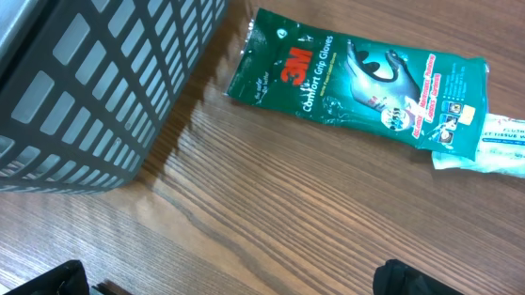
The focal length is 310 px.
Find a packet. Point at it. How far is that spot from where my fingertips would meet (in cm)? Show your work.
Where the fingertips would meet: pixel (232, 278), depth ≈ 9.5 cm
Packet: pixel (403, 93), depth ≈ 37.0 cm
Forward = object depth − fingertip depth = 37.0 − 9.5 = 27.5 cm
Right of the fingertips ≈ 20.5 cm
Down from the fingertips ≈ -12.8 cm
Straight-line distance = √(forward² + right² + down²) = √(27.5² + 20.5² + (-12.8)²) = 36.6 cm
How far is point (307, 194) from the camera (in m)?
0.375
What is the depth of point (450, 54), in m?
0.411
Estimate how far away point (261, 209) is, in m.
0.372
